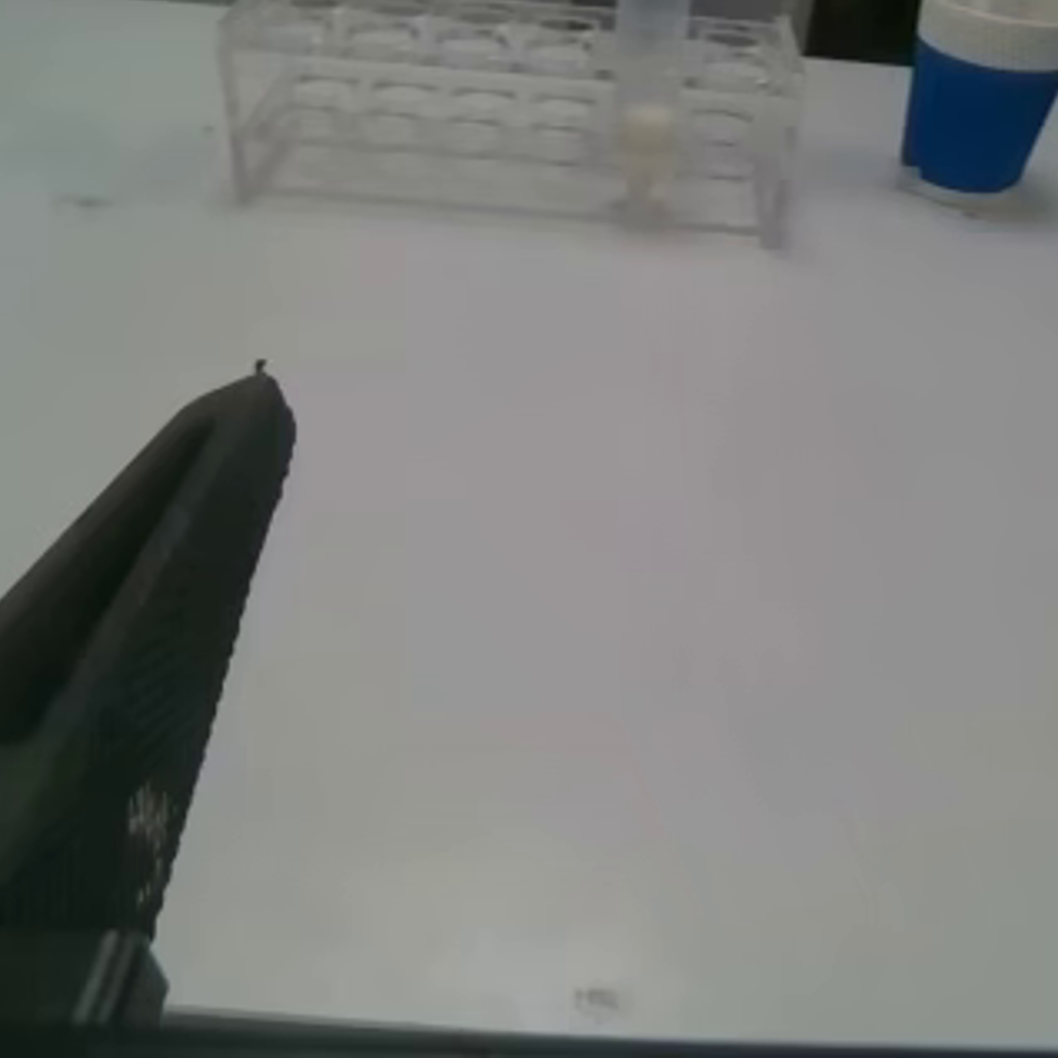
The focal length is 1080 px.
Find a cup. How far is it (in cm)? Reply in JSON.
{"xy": [1006, 21], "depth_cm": 45.4}
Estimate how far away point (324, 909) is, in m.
0.23
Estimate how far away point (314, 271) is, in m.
0.43
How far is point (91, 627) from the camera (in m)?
0.09
